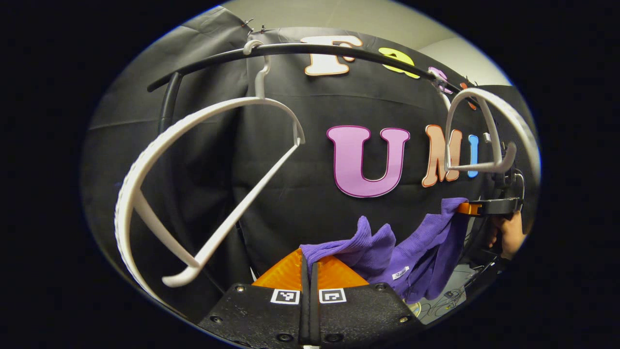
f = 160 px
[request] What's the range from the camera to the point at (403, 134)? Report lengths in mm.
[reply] 475 mm.
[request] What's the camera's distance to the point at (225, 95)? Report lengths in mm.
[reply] 340 mm.
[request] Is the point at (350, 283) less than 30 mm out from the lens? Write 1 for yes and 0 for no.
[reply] 0
